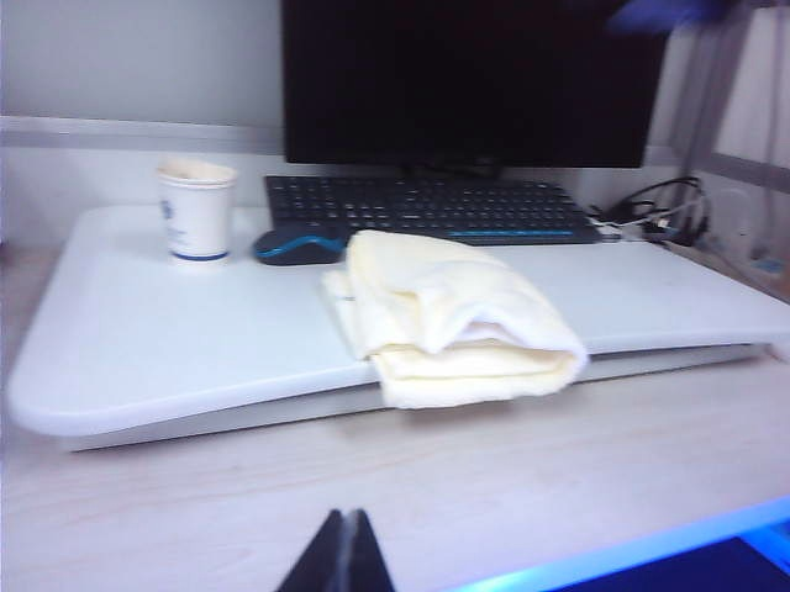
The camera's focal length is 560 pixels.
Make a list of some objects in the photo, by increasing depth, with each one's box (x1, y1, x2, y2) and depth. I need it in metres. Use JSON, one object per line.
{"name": "white cloth", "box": [323, 231, 588, 408], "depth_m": 0.407}
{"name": "white paper cup", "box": [157, 158, 238, 263], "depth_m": 0.515}
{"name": "black computer mouse", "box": [252, 223, 348, 265], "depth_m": 0.585}
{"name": "black monitor", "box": [283, 0, 665, 168], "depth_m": 0.709}
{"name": "black keyboard", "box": [265, 176, 601, 245], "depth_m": 0.738}
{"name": "black cable", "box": [589, 175, 711, 247], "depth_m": 0.962}

